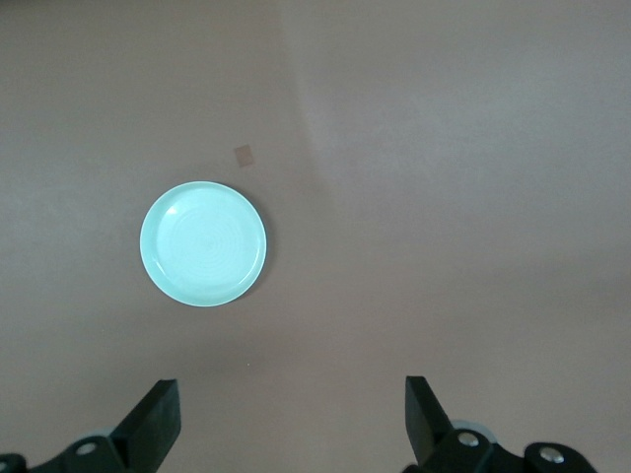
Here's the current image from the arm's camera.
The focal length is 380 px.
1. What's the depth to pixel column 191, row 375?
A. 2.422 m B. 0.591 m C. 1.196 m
B
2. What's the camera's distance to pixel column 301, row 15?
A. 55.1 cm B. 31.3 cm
A
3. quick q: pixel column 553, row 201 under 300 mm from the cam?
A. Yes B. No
B
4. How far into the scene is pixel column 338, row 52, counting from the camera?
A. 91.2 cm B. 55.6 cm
B
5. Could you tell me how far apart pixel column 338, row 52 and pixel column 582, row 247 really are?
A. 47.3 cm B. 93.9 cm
A
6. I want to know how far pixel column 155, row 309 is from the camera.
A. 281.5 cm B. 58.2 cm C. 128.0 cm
B
